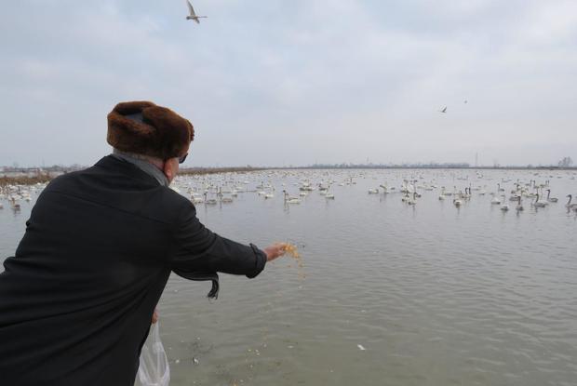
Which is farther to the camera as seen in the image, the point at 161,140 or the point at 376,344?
the point at 376,344

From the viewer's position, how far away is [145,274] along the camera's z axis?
1.77m

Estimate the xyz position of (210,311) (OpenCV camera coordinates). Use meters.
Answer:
(-1.77, 2.69, 7.81)

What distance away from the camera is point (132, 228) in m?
1.64

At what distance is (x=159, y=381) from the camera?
11.4 feet

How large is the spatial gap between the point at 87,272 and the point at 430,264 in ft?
37.7

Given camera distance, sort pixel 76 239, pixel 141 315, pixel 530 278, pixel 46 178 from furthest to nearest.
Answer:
pixel 46 178 → pixel 530 278 → pixel 141 315 → pixel 76 239

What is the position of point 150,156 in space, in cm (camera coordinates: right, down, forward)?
(-77, -20, 191)

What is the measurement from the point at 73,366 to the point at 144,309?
0.40 m

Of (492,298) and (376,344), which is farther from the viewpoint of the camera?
(492,298)

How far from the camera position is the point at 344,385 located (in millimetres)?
5238

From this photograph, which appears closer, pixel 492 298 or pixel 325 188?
pixel 492 298

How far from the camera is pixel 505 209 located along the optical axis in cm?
2453

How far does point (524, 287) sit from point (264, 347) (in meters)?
7.54

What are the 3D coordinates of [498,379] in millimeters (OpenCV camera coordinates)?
(3340, 2962, 5461)

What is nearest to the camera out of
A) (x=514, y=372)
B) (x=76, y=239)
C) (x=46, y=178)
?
(x=76, y=239)

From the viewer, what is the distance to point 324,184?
2013 inches

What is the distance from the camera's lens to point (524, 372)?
565cm

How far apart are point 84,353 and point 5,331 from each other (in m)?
0.34

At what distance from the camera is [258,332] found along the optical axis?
22.5ft

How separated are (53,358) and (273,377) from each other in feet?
14.8

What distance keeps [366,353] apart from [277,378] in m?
1.68

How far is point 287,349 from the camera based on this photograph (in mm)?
6238
